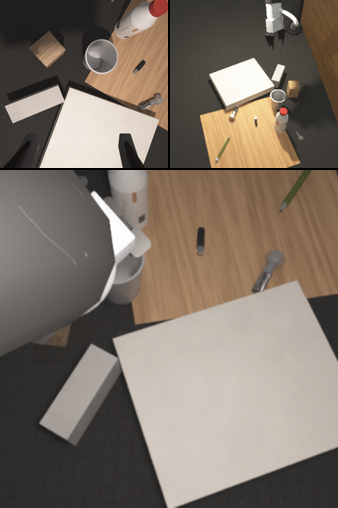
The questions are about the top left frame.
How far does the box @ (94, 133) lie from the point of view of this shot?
About 35.5 cm.

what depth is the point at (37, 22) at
About 35.1 cm.

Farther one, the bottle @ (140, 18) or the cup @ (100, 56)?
The cup.

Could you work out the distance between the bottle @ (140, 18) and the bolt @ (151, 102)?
About 22.8 cm.

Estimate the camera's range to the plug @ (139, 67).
About 39.8 cm.

